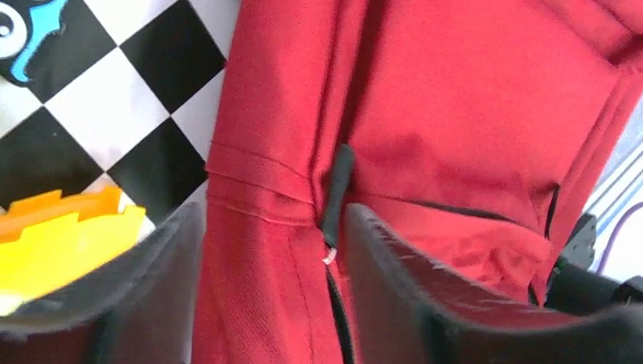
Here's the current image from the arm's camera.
Operator: Let me know whether point 504,89 is farther from the camera than 10 centimetres. (Y/N)
Robot: Y
Operator: How far off is point 35,61 from whoever took this picture in cm? Tell me briefly.
Robot: Depth: 16.4 centimetres.
Operator: Point 282,339 closer than point 153,277? (Y/N)
Robot: N
Operator: Tell me the distance from the viewpoint to point 23,106. Report lengths in cm. Tell me briefly.
Robot: Maybe 16.5 centimetres.
Operator: Work out which of point 90,44 and point 622,43 is closer to the camera. Answer in a sentence.
Robot: Point 90,44 is nearer the lens.
Operator: What's the as-the-crow-flies distance from point 504,89 to point 23,106 in cm? Tell me briefly.
Robot: Estimated: 24.8 centimetres.
